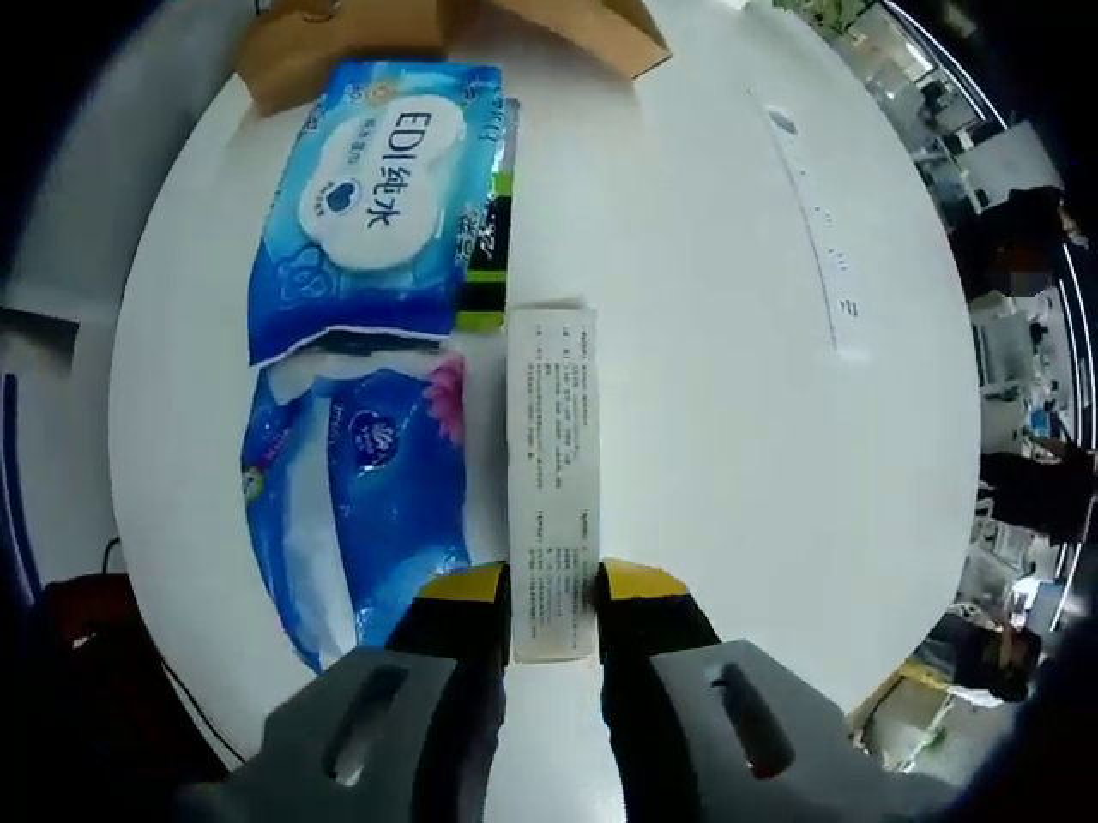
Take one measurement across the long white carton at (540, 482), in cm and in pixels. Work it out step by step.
Actual size ≈ 2.8 cm
Endpoints: (507, 483), (598, 481)
Apparent size = √((598 - 507)² + (483 - 481)²) = 91 px
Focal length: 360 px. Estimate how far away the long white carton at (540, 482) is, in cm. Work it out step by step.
Depth = focal length · actual size / apparent size = 360 · 2.8 / 91 = 11.1 cm
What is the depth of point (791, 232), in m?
0.204
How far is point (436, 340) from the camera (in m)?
0.126
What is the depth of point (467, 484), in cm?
15.8
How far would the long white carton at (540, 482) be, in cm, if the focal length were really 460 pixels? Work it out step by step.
Depth = focal length · actual size / apparent size = 460 · 2.8 / 91 = 14.2 cm
